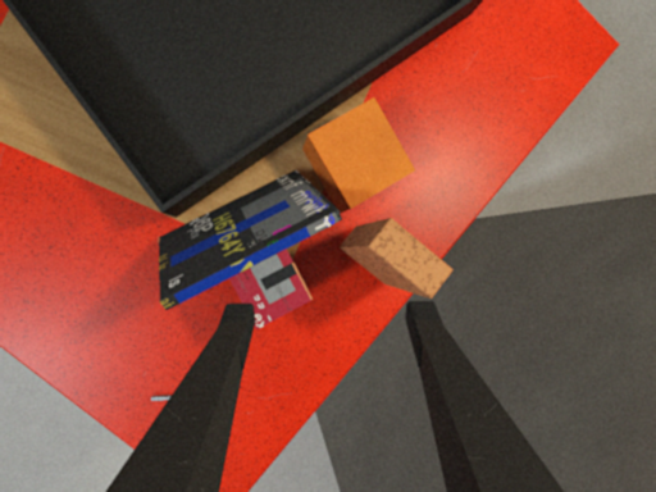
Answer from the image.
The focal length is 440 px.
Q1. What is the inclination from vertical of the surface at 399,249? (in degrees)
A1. 90

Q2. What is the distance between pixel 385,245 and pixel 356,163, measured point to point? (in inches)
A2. 3

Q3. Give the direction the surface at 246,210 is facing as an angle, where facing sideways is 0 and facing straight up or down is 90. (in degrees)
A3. 27

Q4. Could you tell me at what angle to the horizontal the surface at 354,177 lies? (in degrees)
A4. 0

